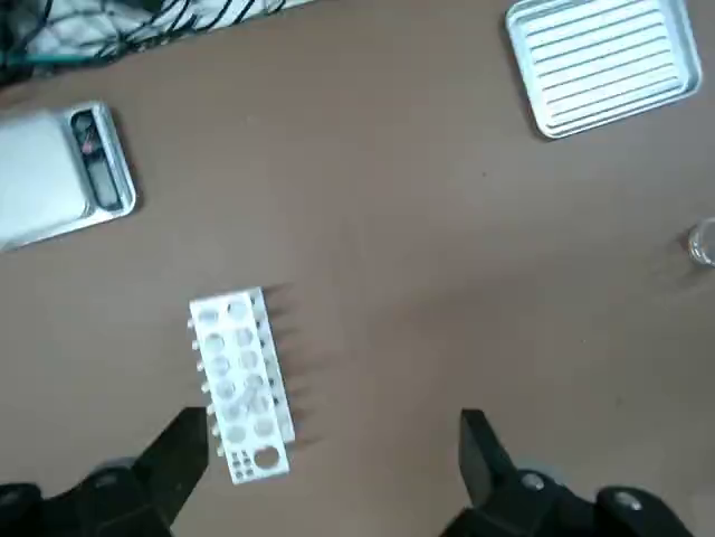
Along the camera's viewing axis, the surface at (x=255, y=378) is 511 millimeters out.
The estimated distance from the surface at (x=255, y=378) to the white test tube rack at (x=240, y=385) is 19 millimeters.
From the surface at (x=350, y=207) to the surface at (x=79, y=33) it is 429 millimeters.
